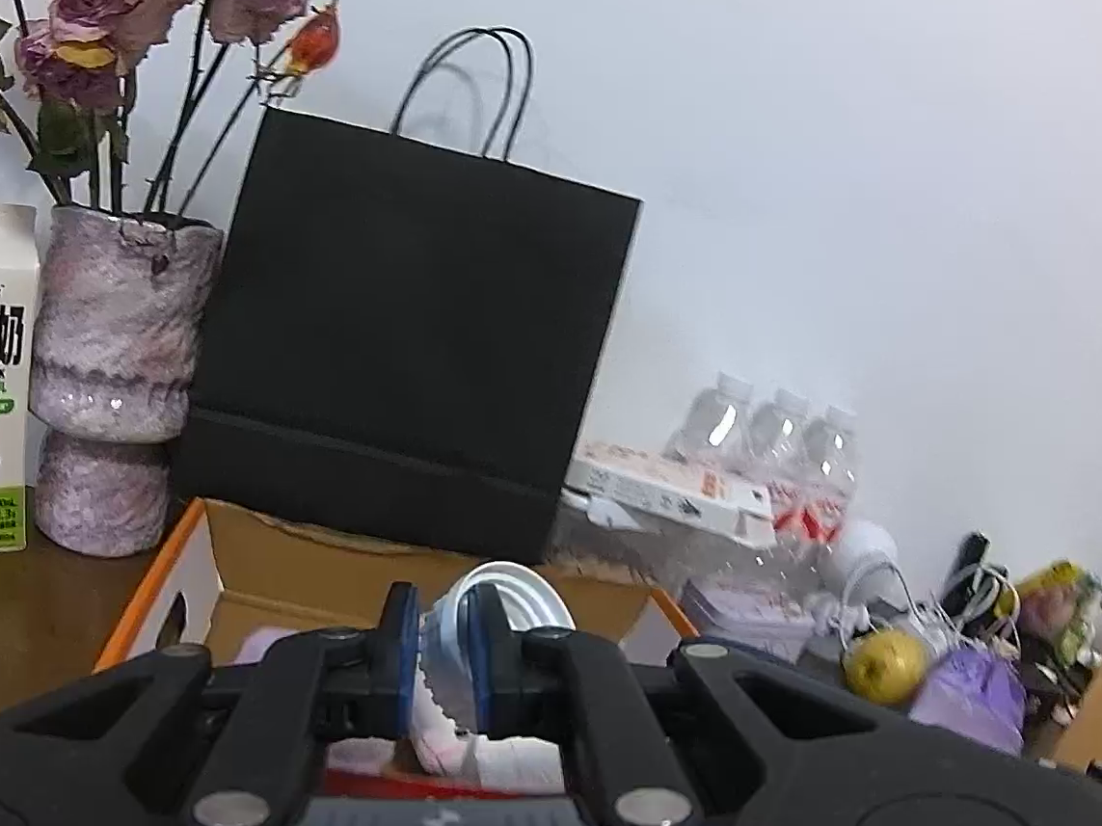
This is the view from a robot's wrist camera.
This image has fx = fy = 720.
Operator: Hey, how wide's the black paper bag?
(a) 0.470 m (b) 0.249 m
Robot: (b) 0.249 m
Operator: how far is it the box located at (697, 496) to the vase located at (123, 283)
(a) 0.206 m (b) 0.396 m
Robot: (b) 0.396 m
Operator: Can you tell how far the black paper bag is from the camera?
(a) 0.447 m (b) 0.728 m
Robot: (a) 0.447 m
